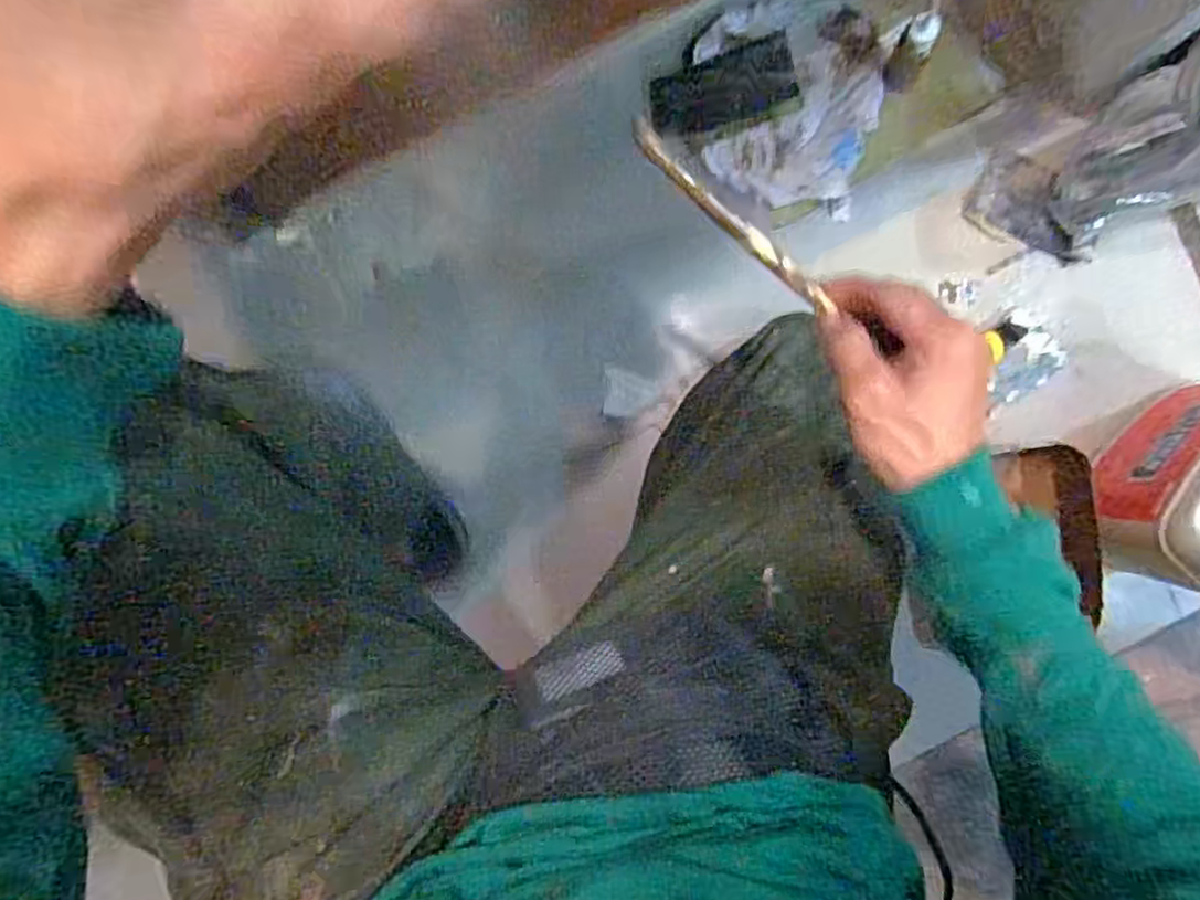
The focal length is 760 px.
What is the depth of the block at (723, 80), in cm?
69.7
